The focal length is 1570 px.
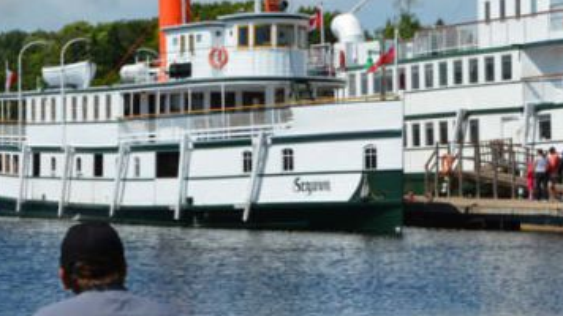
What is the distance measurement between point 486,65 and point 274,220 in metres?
13.3

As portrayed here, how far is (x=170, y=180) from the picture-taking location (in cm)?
5292

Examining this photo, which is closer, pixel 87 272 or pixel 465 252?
pixel 87 272

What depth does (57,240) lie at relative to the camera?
51383 millimetres

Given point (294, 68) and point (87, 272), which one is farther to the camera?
point (294, 68)

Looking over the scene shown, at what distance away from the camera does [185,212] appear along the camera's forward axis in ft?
176

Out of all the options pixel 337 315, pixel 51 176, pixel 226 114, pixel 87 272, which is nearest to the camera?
pixel 87 272

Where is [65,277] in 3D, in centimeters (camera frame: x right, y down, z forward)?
(-80, 45, 598)

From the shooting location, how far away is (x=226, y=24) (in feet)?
172

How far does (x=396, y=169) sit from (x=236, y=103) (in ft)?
25.1

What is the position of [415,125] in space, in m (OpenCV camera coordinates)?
(5.31, -1.29, 62.41)

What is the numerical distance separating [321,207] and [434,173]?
12.1 meters

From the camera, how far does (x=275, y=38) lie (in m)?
51.7

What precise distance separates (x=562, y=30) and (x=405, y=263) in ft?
63.7

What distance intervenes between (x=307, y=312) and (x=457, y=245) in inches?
678

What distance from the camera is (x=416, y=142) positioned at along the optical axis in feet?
204

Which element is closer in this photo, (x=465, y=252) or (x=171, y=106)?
(x=465, y=252)

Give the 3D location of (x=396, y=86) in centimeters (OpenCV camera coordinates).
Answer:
(462, -291, 6333)

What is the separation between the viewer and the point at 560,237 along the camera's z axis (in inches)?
1810

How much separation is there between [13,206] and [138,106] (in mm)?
11074

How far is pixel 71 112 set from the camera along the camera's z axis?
192 ft

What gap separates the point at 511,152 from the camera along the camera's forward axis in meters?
55.0

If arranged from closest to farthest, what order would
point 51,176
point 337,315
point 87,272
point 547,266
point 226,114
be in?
point 87,272 → point 337,315 → point 547,266 → point 226,114 → point 51,176
